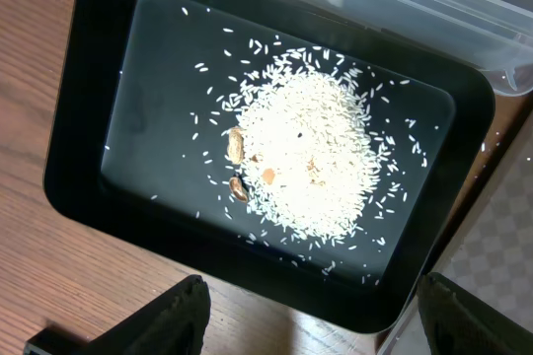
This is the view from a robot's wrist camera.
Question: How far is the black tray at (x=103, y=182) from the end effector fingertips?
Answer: 9.7 inches in a straight line.

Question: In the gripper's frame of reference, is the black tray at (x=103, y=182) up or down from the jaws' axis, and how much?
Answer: You'd move 2.0 inches down.

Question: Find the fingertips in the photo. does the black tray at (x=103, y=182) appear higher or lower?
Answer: The black tray at (x=103, y=182) is higher in the photo.

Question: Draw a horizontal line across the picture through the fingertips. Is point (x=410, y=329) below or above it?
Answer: In the picture, point (x=410, y=329) is below the fingertips.

